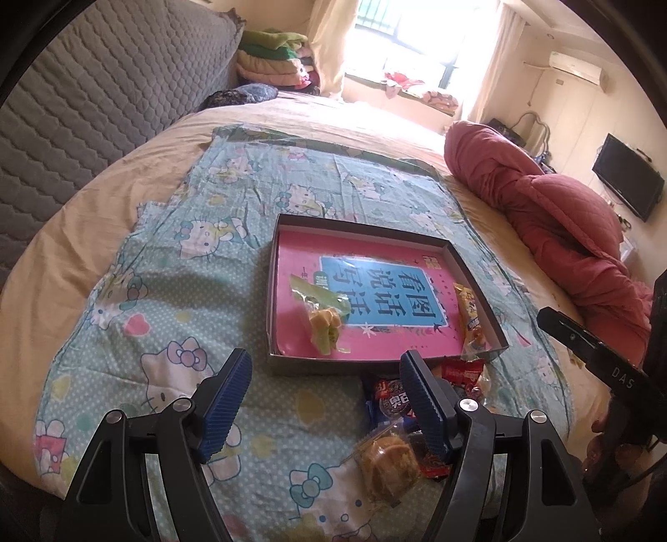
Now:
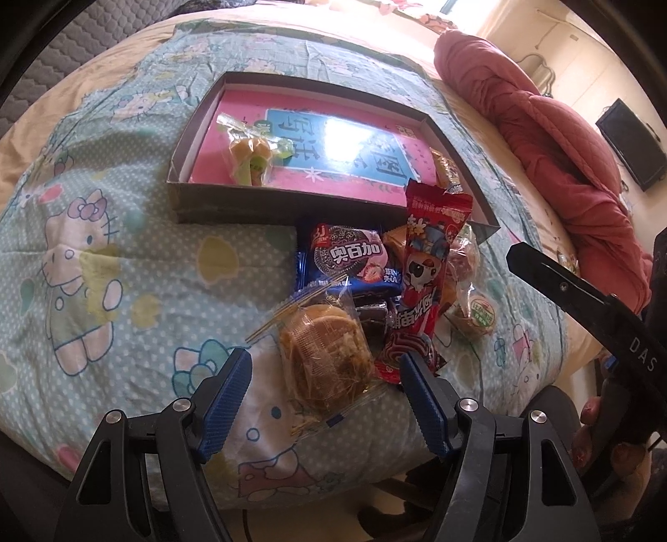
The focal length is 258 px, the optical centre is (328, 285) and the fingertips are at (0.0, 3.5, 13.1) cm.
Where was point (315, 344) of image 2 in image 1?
[387, 463]
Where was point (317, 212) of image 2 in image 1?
[376, 368]
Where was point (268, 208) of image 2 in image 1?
[343, 370]
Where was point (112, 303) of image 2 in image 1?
[234, 441]
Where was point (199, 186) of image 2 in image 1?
[296, 359]
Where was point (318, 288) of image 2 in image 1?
[384, 427]
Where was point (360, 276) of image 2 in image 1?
[410, 415]
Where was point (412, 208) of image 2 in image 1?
[445, 375]
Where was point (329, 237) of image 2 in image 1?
[388, 390]
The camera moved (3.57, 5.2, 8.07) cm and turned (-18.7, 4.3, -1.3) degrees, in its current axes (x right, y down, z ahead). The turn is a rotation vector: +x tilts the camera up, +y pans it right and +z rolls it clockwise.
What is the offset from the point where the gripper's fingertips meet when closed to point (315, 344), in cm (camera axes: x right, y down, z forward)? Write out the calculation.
Same point in image 1: (387, 463)
Lens distortion: too large to triangulate
Depth by eye ≈ 12.1 cm
Right of the camera = (x − centre x) × depth ÷ focal length = (315 − 328) × 12.1 ÷ 258 = -0.6 cm
Down from the camera = (y − centre y) × depth ÷ focal length = (344 − 285) × 12.1 ÷ 258 = 2.8 cm
Offset = (right, down, depth) − fingertips = (-0.6, 2.8, 12.1) − (0.0, 3.5, 13.1) = (-0.6, -0.7, -1.0) cm
Between the fingers? yes
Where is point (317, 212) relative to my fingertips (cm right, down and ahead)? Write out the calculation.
Same point in image 1: (376, 368)
Lens distortion: too large to triangulate
Depth by eye ≈ 17.4 cm
Right of the camera ≈ -0.8 cm
Down from the camera ≈ -5.1 cm
Offset = (right, down, depth) − fingertips = (-0.8, -5.1, 17.4) − (0.0, 3.5, 13.1) = (-0.8, -8.6, 4.3) cm
Between the fingers? no
